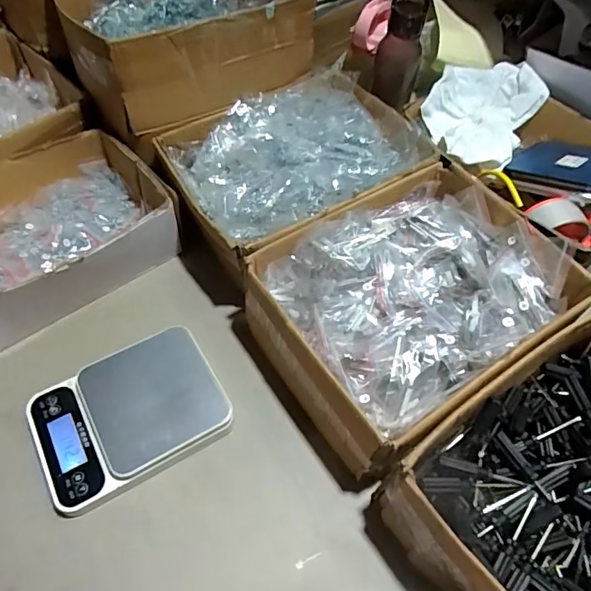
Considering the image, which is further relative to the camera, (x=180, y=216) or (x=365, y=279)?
(x=180, y=216)

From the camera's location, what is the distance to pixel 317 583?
0.469 metres

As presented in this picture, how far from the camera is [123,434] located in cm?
51.7

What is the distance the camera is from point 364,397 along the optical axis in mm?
488

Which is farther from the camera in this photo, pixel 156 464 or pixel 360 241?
pixel 360 241

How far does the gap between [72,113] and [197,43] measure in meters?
0.221

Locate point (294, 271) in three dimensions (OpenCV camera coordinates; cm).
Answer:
(-0.3, -2.8, 58.0)

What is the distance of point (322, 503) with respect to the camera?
0.515 meters

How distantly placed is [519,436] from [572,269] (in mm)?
199

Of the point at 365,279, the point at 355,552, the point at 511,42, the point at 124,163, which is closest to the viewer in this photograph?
the point at 355,552

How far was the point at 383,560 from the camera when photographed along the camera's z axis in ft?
1.566

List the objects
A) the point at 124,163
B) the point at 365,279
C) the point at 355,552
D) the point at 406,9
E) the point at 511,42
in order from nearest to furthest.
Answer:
the point at 355,552
the point at 365,279
the point at 406,9
the point at 124,163
the point at 511,42

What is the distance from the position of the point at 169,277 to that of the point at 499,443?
45.8cm

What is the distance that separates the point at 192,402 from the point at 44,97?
0.639 metres

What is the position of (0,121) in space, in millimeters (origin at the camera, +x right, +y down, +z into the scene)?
(-495, -290, 791)

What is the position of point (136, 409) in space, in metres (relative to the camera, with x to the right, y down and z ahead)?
(-0.180, 0.128, 0.534)

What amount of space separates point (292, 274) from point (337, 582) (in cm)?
32.4

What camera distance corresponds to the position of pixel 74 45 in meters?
0.690

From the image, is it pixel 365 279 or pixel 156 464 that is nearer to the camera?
pixel 156 464

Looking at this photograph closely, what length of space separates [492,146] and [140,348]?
558 millimetres

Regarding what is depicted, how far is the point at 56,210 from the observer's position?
2.327 feet

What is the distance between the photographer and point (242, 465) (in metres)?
0.551

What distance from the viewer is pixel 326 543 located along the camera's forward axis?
49.0cm
